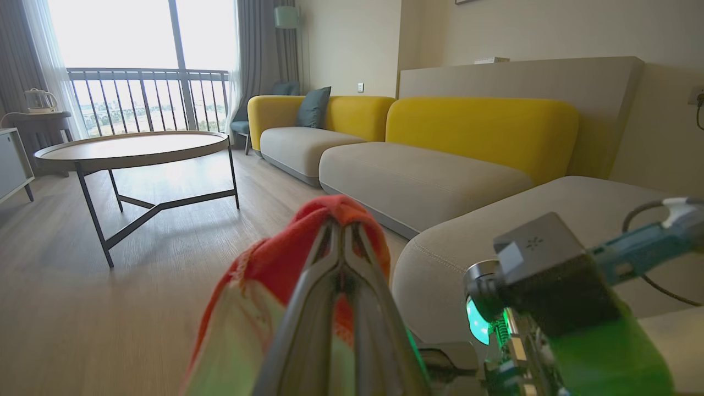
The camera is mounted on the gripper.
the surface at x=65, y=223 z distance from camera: 1.43 meters.
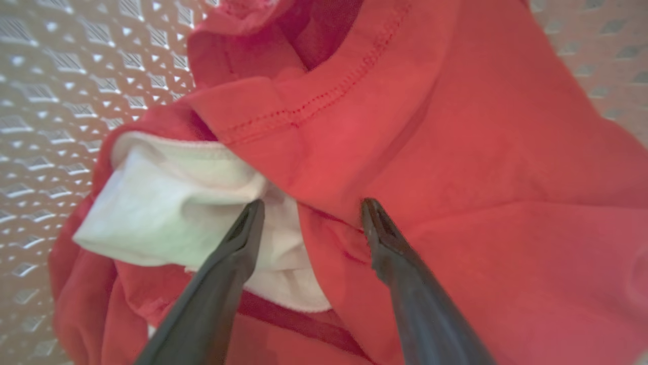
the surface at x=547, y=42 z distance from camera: 0.10 meters.
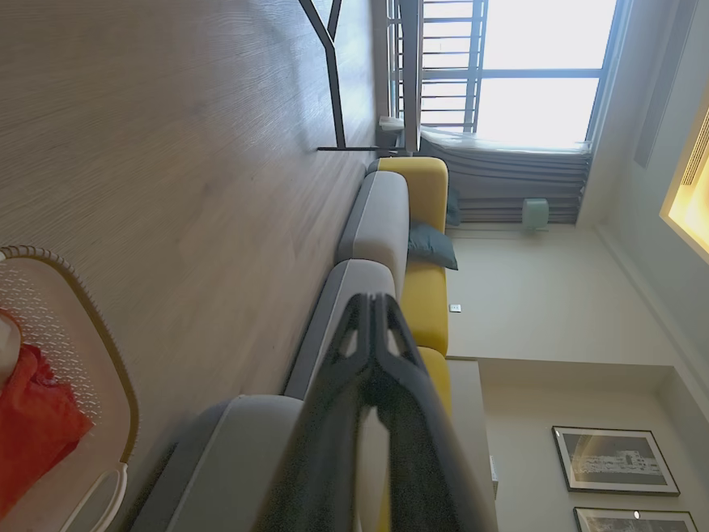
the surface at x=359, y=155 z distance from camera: 2.71 meters.
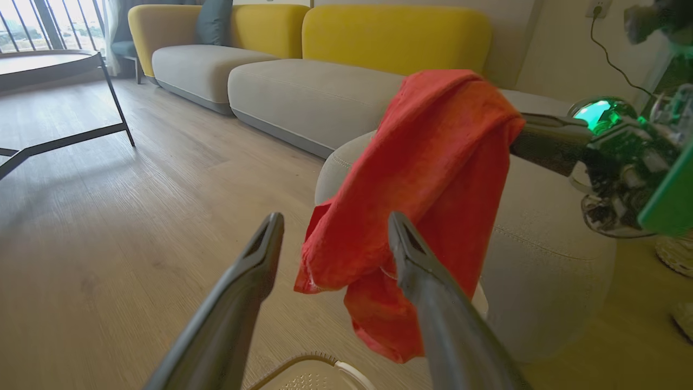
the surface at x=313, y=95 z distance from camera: 1.10 meters.
